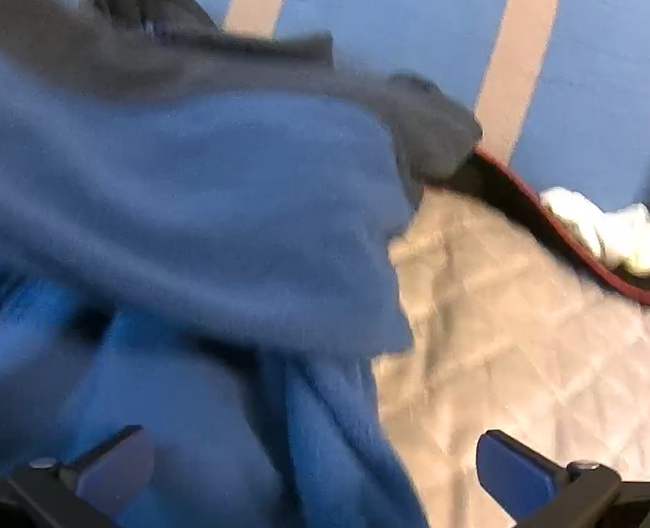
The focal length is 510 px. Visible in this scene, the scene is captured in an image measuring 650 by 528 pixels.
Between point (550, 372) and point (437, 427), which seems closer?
point (437, 427)

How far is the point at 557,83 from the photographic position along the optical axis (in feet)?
1.24

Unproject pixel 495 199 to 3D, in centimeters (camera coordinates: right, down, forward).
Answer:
(13.7, -5.4, 39.6)

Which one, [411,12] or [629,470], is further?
[411,12]

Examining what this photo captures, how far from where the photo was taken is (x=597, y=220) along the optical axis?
36.8 cm

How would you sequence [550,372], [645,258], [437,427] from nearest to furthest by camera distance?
[437,427] → [550,372] → [645,258]

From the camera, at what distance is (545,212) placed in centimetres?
36.8

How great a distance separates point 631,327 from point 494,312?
0.456 feet

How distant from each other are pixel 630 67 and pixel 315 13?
274mm

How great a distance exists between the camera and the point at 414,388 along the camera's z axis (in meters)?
0.23

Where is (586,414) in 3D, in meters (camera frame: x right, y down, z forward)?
(0.146, 0.080, 0.248)

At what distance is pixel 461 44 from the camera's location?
0.38m

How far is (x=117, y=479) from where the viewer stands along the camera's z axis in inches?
3.87

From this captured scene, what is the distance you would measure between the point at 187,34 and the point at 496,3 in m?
0.25

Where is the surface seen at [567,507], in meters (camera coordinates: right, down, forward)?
(0.040, 0.039, 0.070)

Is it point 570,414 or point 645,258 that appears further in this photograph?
point 645,258

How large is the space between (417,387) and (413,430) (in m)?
0.03

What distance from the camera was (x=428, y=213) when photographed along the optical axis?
1.157 feet

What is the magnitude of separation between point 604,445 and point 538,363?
2.41 inches

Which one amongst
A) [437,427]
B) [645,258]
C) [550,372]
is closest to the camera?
[437,427]

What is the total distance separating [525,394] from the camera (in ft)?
0.81

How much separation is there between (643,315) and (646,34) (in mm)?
249

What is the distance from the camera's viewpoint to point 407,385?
0.23 metres
